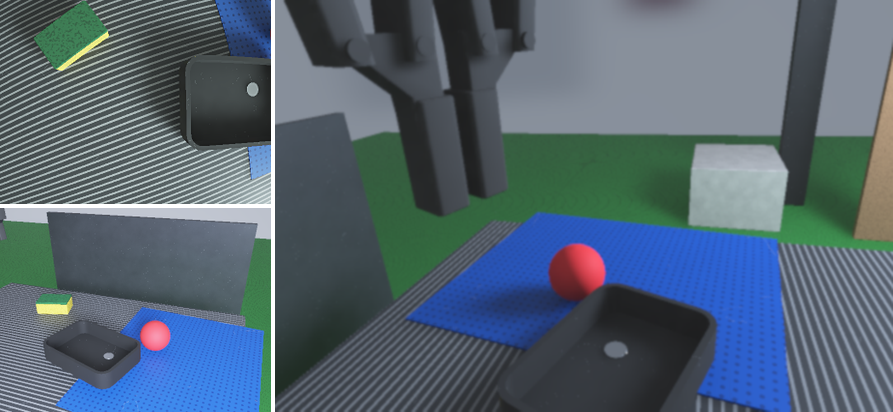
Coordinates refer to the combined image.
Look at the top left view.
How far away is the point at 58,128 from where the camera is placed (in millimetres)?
344

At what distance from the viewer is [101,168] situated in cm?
35.1

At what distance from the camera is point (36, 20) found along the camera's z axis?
33.1cm

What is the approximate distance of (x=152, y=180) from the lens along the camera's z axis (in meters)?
0.357

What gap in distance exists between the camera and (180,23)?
0.345 metres

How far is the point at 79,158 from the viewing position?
34.8cm

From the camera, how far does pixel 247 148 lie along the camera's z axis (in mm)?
364
